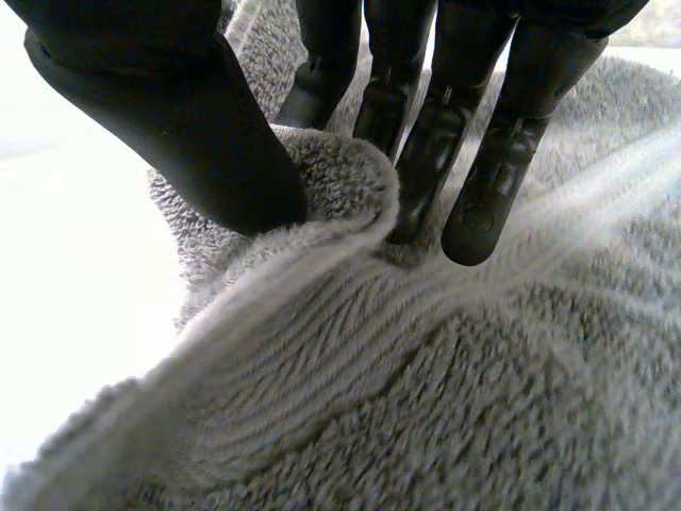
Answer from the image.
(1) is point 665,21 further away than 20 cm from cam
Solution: Yes.
